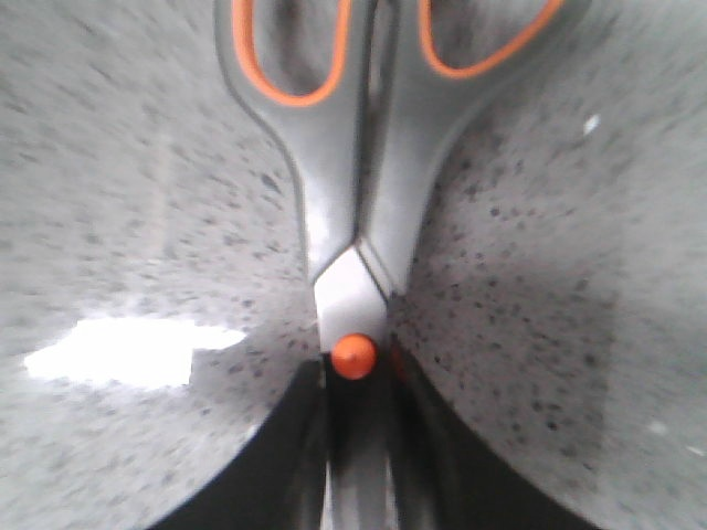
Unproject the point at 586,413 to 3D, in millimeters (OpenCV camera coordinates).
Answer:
(65, 44, 150)

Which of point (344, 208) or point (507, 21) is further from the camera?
point (507, 21)

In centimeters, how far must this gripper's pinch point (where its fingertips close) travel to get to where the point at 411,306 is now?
3.9

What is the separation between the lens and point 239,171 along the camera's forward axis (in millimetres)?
147

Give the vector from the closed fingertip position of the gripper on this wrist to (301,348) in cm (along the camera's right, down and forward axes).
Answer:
(-1.7, -0.5, 3.3)

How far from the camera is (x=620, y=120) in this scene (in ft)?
0.479

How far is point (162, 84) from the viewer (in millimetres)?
145

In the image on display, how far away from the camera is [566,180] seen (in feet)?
0.482

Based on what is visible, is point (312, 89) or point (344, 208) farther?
point (312, 89)

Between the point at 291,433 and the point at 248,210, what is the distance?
0.077m

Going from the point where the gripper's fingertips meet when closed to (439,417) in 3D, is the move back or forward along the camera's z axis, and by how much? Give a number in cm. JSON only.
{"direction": "back", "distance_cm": 2.9}

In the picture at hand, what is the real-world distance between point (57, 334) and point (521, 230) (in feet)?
0.424

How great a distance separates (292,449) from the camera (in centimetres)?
8.0

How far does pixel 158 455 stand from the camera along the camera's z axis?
0.151m

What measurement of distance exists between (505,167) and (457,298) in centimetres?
3.8

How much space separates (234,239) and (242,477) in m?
0.084

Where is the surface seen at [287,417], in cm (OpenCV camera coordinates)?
(-1.0, 2.7, 8.8)

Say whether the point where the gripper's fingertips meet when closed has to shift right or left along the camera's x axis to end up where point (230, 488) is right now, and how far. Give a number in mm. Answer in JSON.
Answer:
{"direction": "left", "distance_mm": 18}

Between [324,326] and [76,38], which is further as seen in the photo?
[76,38]

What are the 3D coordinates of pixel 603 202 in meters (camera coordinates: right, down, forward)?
(0.068, -0.013, 0.147)

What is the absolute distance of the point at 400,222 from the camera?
118 millimetres

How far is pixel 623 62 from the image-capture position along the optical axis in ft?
0.475

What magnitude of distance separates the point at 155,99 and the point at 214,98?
1.6cm

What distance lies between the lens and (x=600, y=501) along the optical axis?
0.152 metres

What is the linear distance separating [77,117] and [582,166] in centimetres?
13.5
